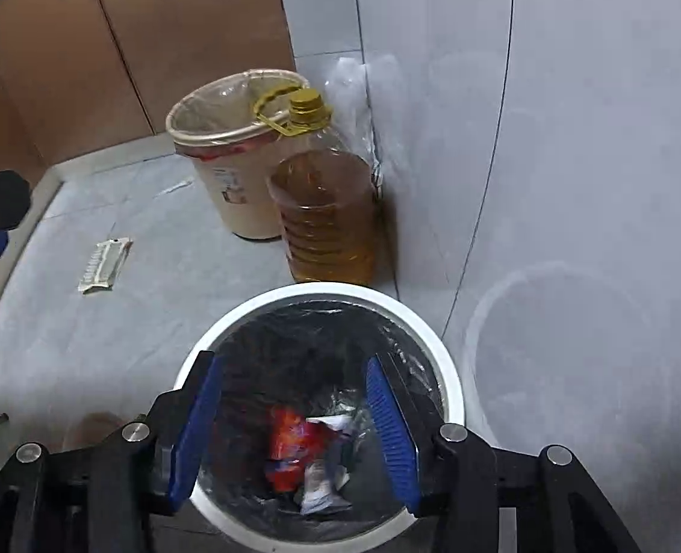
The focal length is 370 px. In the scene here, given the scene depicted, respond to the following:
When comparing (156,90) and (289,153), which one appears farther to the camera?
(156,90)

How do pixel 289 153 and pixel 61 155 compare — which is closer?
pixel 289 153

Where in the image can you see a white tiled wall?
[586, 67]

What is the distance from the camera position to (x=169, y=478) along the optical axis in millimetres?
62

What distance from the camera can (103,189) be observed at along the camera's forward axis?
94.0 cm

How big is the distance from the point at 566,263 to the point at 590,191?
33 mm

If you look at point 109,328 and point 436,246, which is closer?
point 436,246

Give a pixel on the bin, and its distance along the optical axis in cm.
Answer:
[450, 372], 28.7 cm

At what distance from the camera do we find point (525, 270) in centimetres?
16.4

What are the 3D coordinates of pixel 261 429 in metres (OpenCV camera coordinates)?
(-0.083, 0.168, 0.377)

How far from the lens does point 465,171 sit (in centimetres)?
23.1

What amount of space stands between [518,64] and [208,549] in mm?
613

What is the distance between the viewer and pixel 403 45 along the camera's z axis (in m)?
0.324

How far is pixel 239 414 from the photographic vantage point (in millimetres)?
352

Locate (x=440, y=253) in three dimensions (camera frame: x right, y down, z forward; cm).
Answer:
(9.1, -2.0, 33.0)

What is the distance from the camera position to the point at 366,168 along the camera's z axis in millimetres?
527

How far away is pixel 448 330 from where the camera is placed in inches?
12.52

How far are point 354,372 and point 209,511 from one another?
9.26 inches

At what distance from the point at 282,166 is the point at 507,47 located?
1.424ft
